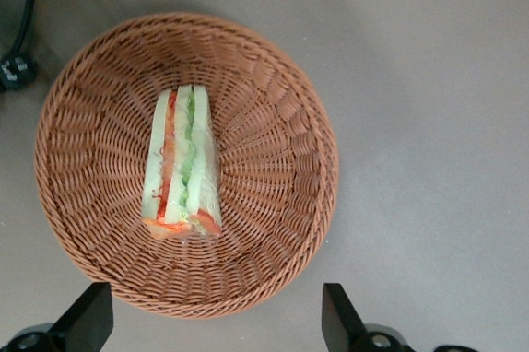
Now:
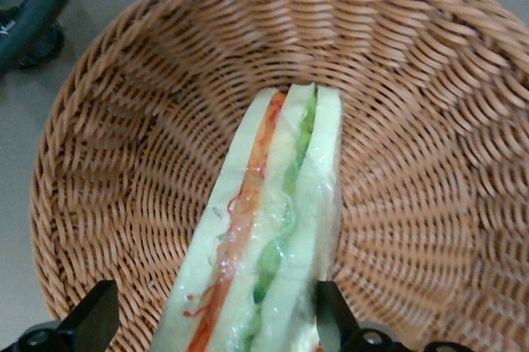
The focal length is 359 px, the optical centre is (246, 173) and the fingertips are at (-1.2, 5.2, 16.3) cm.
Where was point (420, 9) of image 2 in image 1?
[231, 42]
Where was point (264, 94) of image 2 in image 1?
[164, 93]
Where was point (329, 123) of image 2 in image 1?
[202, 105]
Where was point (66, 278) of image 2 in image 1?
[61, 212]
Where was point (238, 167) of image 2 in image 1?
[160, 133]
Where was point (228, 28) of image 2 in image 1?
[137, 57]
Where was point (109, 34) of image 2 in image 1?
[69, 68]
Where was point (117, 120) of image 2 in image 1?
[80, 116]
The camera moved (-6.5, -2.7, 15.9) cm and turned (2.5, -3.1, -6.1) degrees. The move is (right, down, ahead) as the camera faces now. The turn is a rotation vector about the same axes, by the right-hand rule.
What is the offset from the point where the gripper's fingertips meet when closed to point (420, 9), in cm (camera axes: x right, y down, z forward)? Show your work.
Match in image 1: (231, 42)
Lens distortion: small
Without the rotation = (231, 42) rotated by (-2.5, 3.1, 6.1) degrees = (263, 60)
Shift in x = 263 − 420 = -157 px
Pixels from centre = 263 − 246 = 17 px
Depth = (focal length × move right − pixels from centre × move ahead) ÷ shift = (359 × (-6.5) − 17 × 15.9) ÷ (-157) = (-2333.5 − 270.3) ÷ (-157) = -2603.8 ÷ (-157) = 16.6 cm
Right of the camera = (x − centre x) × depth ÷ focal length = (420 − 246) × 16.6 ÷ 359 = 8.0 cm
Down from the camera = (y − centre y) × depth ÷ focal length = (9 − 173) × 16.6 ÷ 359 = -7.6 cm
Offset = (right, down, depth) − fingertips = (8.0, -7.6, 16.6) − (-1.2, 5.2, 16.3) = (9.2, -12.8, 0.3) cm
Would the fingertips close on that exact spot? no
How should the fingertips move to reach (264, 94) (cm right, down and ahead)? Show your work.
Match in image 1: (164, 93)
Lens distortion: small
Without the rotation = (164, 93) rotated by (-2.5, 3.1, 6.1) degrees = (193, 103)
Shift in x = 193 − 264 = -71 px
Pixels from centre = 193 − 246 = -53 px
Depth = (focal length × move right − pixels from centre × move ahead) ÷ shift = (359 × (-6.5) − (-53) × 15.9) ÷ (-71) = (-2333.5 − (-842.7)) ÷ (-71) = -1490.8 ÷ (-71) = 21.0 cm
Right of the camera = (x − centre x) × depth ÷ focal length = (264 − 246) × 21.0 ÷ 359 = 1.1 cm
Down from the camera = (y − centre y) × depth ÷ focal length = (94 − 173) × 21.0 ÷ 359 = -4.6 cm
Offset = (right, down, depth) − fingertips = (1.1, -4.6, 21.0) − (-1.2, 5.2, 16.3) = (2.3, -9.8, 4.7) cm
Would the fingertips close on that exact spot? no
